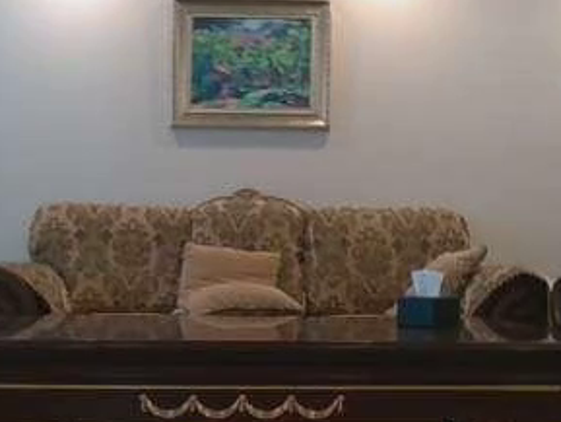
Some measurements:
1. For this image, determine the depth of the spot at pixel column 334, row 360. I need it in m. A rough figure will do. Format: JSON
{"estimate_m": 1.7}
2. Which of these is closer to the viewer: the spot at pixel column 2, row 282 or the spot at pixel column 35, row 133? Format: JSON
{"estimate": "spot at pixel column 2, row 282"}
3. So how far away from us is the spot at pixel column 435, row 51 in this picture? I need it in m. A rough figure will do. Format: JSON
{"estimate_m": 4.1}
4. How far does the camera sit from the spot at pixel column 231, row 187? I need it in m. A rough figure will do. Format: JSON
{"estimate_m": 3.9}
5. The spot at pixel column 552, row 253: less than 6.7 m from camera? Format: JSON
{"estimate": true}
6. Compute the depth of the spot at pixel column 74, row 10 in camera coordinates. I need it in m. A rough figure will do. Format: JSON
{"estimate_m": 3.9}
